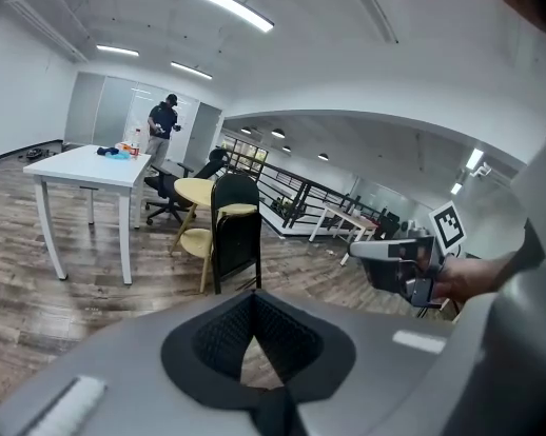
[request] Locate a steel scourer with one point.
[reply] No steel scourer in view, so I can't say.
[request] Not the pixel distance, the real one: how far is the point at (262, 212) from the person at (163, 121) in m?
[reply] 2.59 m
